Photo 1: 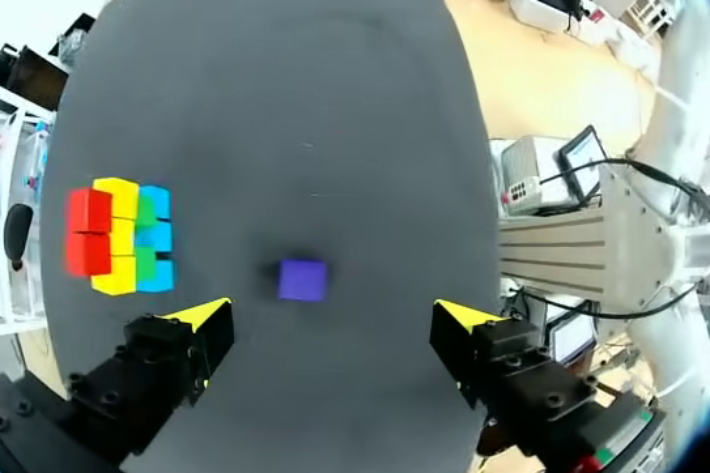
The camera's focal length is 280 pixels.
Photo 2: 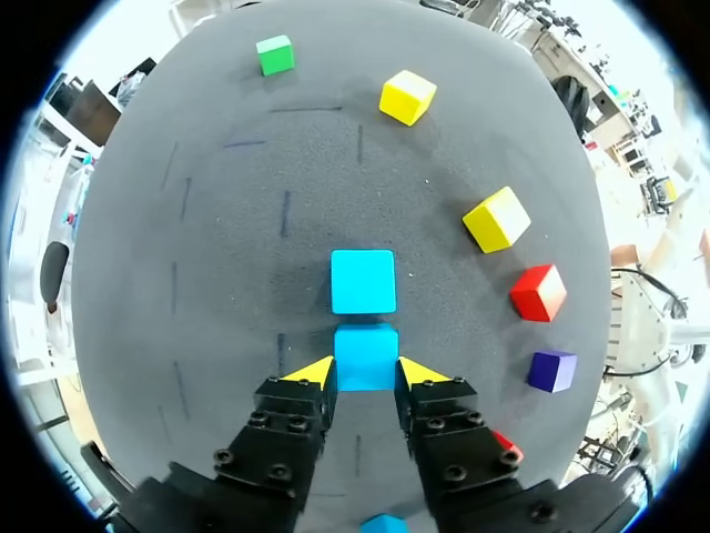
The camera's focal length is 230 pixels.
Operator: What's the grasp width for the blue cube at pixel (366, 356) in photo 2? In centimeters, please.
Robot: 2.9 cm
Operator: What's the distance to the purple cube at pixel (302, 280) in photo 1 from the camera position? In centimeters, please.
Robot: 19.9 cm
